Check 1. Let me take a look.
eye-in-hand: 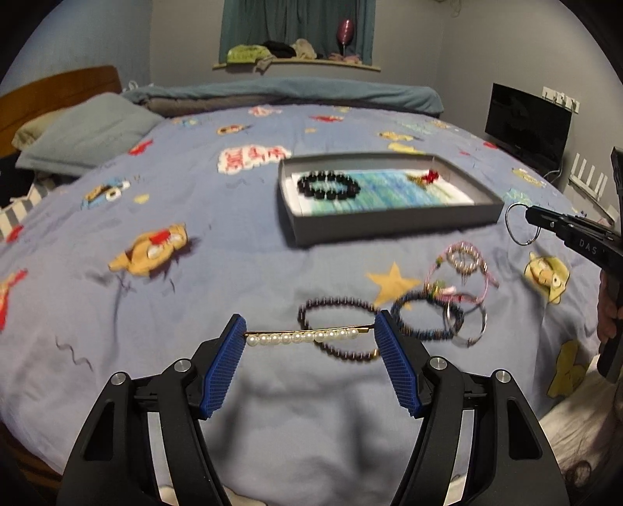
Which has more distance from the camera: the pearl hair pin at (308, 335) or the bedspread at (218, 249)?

The bedspread

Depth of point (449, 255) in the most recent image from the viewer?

22.1 cm

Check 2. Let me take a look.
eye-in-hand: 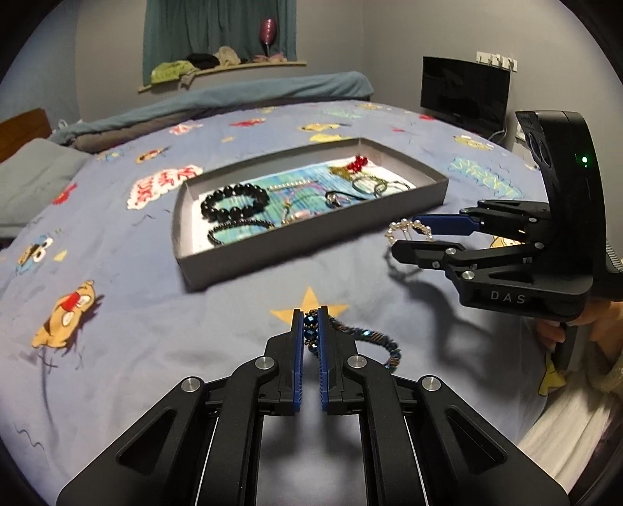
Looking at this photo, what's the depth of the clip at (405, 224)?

18.7 cm

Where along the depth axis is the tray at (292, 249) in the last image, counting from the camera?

19.8 cm

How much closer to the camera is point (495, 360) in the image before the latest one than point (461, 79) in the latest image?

86.8 cm

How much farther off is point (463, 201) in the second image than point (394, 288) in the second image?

8.3 cm

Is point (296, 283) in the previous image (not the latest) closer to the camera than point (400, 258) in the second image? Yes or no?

No

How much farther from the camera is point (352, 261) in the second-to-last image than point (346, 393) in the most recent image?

15.0 cm

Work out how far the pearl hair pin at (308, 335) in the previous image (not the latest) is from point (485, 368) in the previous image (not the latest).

15.8 cm

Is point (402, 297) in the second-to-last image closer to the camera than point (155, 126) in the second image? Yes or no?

Yes

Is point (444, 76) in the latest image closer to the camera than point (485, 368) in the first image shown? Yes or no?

No

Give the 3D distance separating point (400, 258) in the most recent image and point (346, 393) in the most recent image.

12.3 cm

